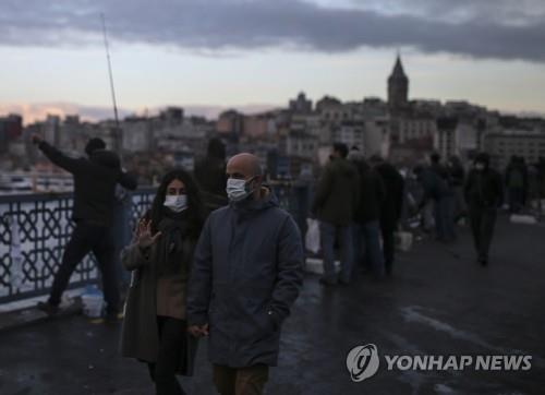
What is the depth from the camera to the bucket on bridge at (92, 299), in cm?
707.4
